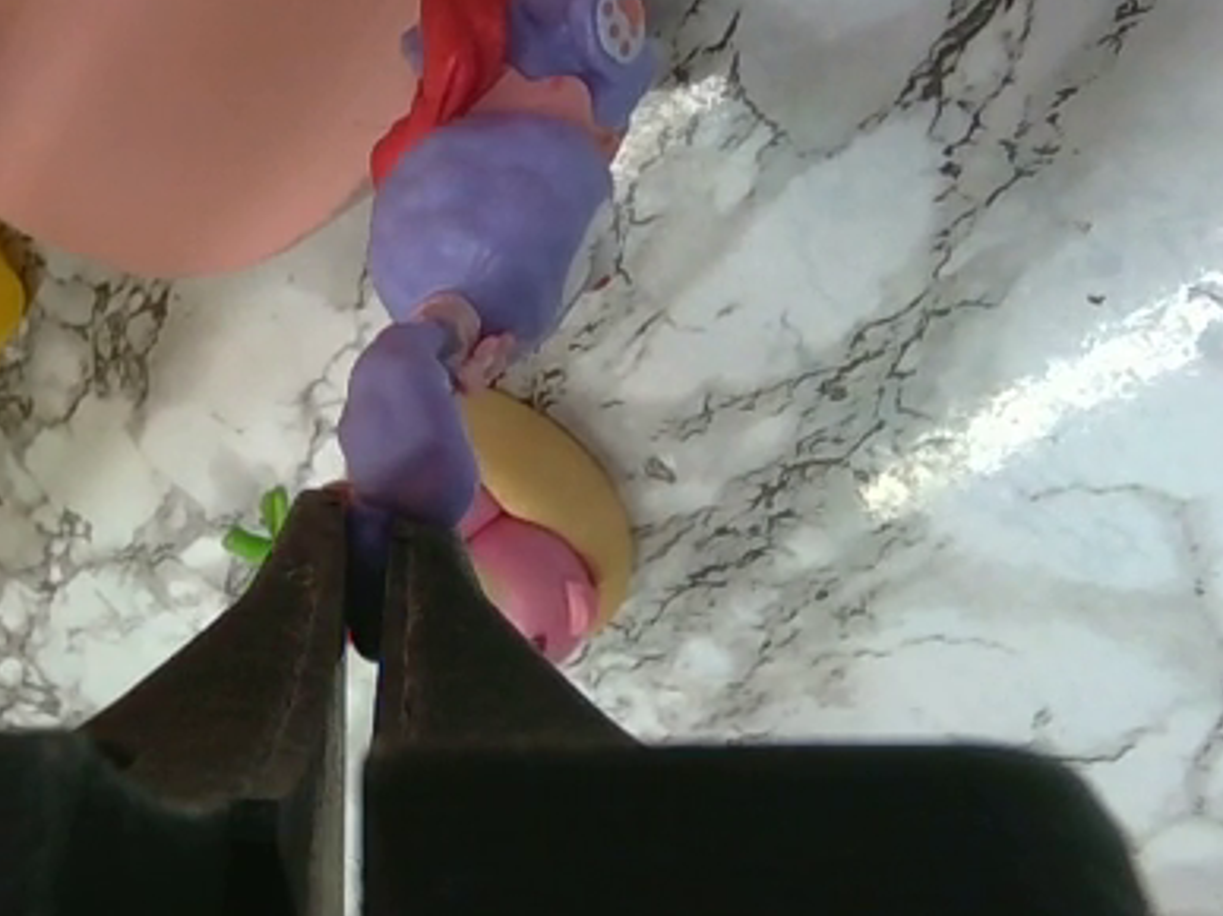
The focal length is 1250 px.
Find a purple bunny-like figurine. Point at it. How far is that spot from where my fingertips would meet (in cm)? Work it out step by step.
Where the fingertips would meet: pixel (381, 524), depth ≈ 14.9 cm
Purple bunny-like figurine: pixel (497, 165), depth ≈ 14.8 cm
Ahead = object depth - fingertip depth = 14.8 - 14.9 = -0.1 cm
Right of the fingertips ≈ 1.4 cm
Down from the fingertips ≈ -4.3 cm
Total distance = √(ahead² + right² + down²) = √((-0.1)² + 1.4² + (-4.3)²) = 4.5 cm
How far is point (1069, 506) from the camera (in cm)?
19.9
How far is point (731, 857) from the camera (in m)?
0.032
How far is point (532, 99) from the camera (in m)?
0.158
